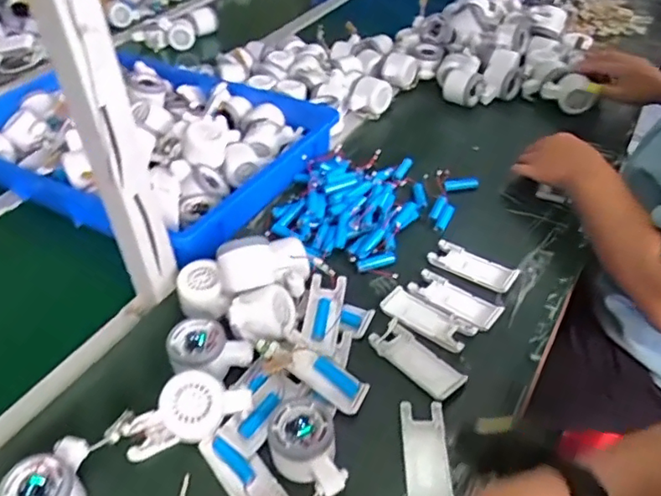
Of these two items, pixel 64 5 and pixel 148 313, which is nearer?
pixel 64 5

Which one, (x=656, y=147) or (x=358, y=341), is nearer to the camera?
(x=358, y=341)

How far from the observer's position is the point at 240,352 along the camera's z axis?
22.51 inches

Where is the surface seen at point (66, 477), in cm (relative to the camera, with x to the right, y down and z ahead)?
(-22.0, 19.2, 45.3)

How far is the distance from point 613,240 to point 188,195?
533 mm

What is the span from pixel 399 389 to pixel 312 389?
88 millimetres

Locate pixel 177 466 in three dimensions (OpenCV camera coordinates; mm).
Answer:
(-142, 202, 507)

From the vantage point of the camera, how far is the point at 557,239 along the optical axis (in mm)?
740

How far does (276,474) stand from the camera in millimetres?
497

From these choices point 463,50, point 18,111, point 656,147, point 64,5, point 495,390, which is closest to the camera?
point 64,5

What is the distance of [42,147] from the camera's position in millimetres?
845

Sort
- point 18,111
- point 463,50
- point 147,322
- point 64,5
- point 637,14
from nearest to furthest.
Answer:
point 64,5, point 147,322, point 18,111, point 463,50, point 637,14

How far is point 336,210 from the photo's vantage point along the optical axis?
76.2 centimetres

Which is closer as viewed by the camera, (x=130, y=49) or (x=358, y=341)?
(x=358, y=341)

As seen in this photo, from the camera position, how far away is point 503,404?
1.827 feet

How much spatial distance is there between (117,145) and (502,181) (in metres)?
0.567

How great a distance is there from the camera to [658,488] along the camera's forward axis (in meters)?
0.340

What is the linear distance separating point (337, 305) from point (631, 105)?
0.644 m

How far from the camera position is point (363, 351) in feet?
1.966

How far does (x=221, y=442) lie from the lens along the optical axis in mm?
511

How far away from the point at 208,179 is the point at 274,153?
0.134m

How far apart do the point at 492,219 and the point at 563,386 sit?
0.279 meters

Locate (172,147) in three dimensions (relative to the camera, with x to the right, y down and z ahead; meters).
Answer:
(-0.232, -0.147, 0.800)
